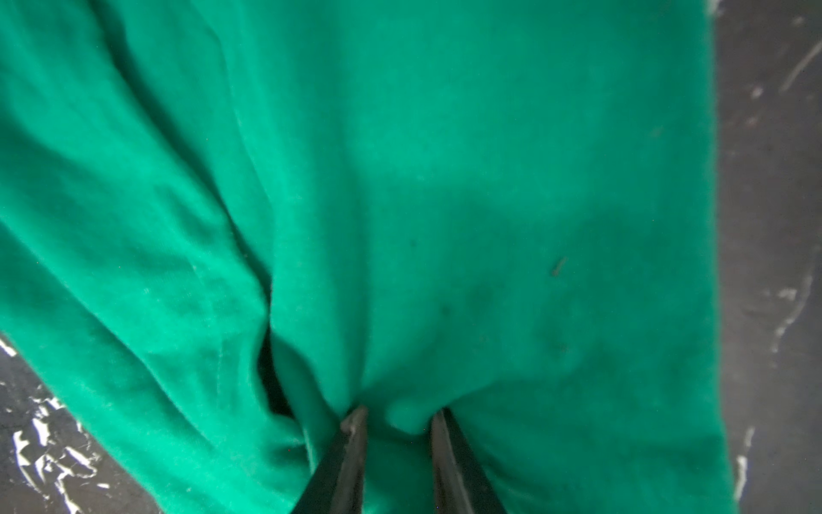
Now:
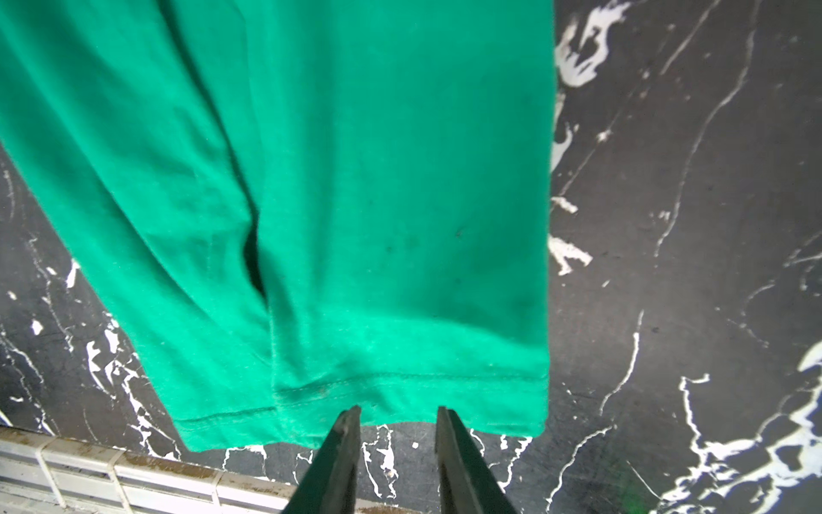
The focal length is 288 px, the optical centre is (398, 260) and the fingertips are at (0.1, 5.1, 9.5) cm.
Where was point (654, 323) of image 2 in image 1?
[772, 445]
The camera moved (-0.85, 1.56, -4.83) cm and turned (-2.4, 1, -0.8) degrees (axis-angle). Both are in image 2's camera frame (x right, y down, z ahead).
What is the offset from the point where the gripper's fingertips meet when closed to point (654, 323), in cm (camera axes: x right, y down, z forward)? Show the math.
In image 1: (772, 445)
Lens distortion: small
Corrected for the turn = (772, 445) rotated by (2.4, -1, 0.8) degrees = (747, 430)
Disparity in y = 430 - 323 = 107 px
Pixels from centre = 430 - 260 = 170 px
Depth = (focal length * move down - pixels from centre * move ahead) / disparity = (288 * 1.56 - 170 * (-4.83)) / 107 = (449.28 - (-821.1)) / 107 = 1270.38 / 107 = 11.9 cm
Right of the camera: about 10.6 cm
Down from the camera: about 2.4 cm
From the fingertips = (right, down, depth) - fingertips = (10.6, 2.4, 11.9) - (0.1, 5.1, 9.5) = (10.5, -2.7, 2.4) cm
Between the fingers? no
